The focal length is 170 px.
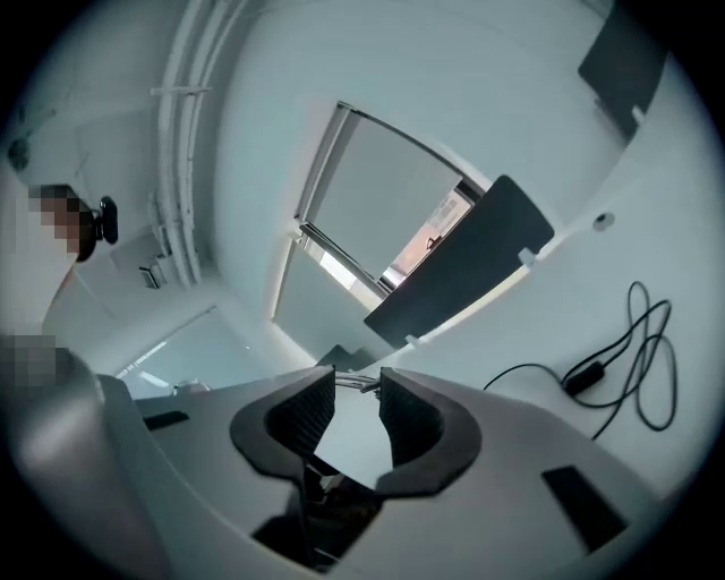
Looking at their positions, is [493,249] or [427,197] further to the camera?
[427,197]

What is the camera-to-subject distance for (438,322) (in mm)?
652

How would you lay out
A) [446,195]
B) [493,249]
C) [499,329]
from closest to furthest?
1. [499,329]
2. [493,249]
3. [446,195]

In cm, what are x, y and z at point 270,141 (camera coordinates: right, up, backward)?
(-53.5, 85.2, -74.8)

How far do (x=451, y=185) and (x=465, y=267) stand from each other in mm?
401

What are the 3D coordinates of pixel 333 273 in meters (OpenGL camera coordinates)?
(-0.188, 0.088, -1.125)

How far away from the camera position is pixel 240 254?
4.571ft

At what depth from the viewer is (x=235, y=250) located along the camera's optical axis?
142.9 centimetres

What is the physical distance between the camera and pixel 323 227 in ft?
3.408

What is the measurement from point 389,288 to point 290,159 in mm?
944

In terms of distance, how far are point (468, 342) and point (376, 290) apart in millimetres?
671

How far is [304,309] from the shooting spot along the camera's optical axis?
4.815ft

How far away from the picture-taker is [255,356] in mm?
1670

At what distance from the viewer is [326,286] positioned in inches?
46.50

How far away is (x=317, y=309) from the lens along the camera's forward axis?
1364mm

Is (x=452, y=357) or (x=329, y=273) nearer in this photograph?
(x=452, y=357)

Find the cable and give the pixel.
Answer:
(620, 346)

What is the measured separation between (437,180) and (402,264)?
69.2 cm
